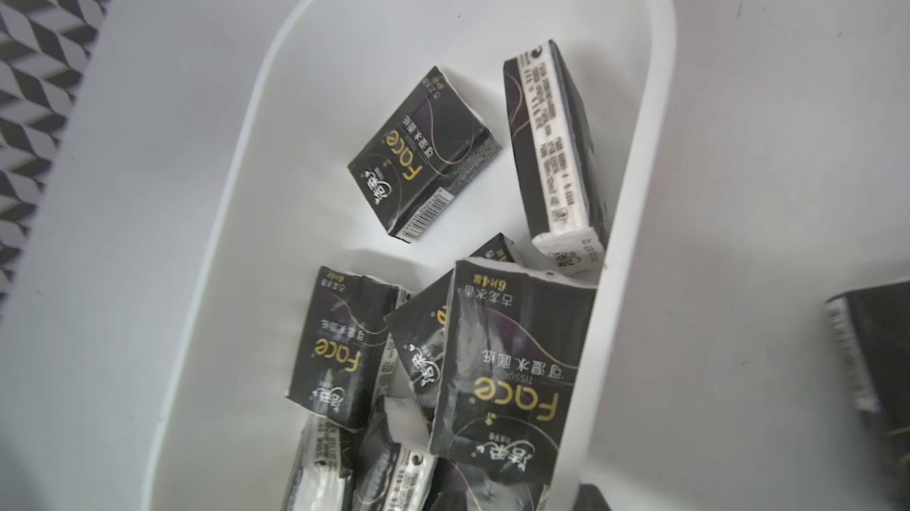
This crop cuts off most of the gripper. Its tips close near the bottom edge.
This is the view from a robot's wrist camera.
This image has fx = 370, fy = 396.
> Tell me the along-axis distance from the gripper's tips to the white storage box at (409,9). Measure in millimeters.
117
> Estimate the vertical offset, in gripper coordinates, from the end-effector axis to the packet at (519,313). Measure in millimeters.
32 up
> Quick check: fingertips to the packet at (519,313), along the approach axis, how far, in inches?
1.3
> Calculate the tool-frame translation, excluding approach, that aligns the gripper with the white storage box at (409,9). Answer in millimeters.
35 left; 114 up
